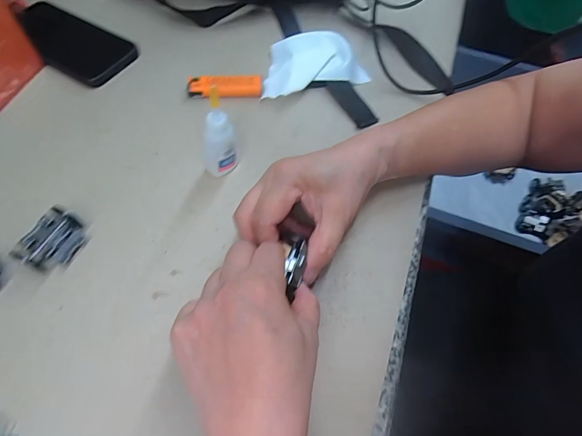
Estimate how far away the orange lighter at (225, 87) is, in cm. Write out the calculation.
Edge pixels: (187, 86), (263, 86)
True span ≈ 8.2 cm
Apparent span = 263 − 187 = 76 px
Focal length ≈ 340 px
Distance from the camera = focal length × true span ÷ apparent span = 340 × 8.2 ÷ 76 = 36.7 cm
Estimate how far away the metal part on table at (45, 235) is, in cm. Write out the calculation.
Edge pixels: (76, 215), (30, 267)
True span ≈ 5.5 cm
Apparent span = √((76 − 30)² + (267 − 215)²) = 69 px
Distance from the camera = focal length × true span ÷ apparent span = 340 × 5.5 ÷ 69 = 27.1 cm
